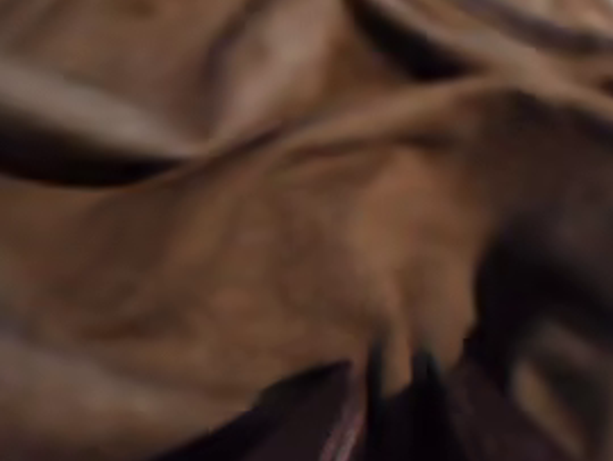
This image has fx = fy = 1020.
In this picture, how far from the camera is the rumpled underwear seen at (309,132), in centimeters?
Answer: ~13.2 centimetres
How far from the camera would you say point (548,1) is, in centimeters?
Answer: ~15.0 centimetres
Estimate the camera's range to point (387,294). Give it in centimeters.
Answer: ~13.3 centimetres
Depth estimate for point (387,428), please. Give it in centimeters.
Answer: ~12.9 centimetres
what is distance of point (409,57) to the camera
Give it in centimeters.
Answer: ~14.1 centimetres
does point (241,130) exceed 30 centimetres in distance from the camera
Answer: no
